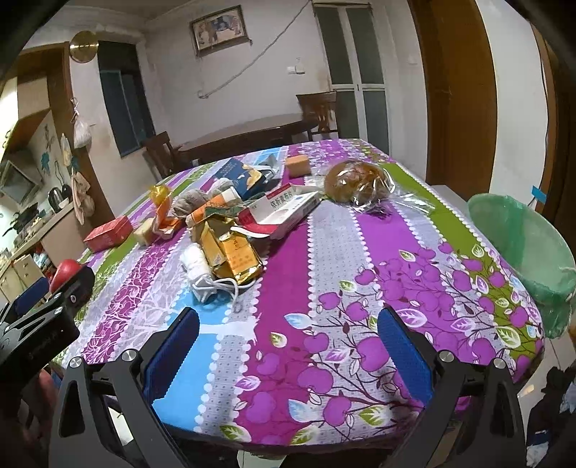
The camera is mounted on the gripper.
depth to the surface at (267, 309) (inches): 7.1
the surface at (323, 366) vs the surface at (149, 363) nearer camera: surface at (149, 363)
more distant: the surface at (102, 219) or the surface at (196, 136): surface at (196, 136)
nearer to lens (the surface at (422, 192) / the surface at (295, 65)): surface at (422, 192)
point-to-point distance the surface at (295, 65)–the surface at (102, 219) (inches): 92.6
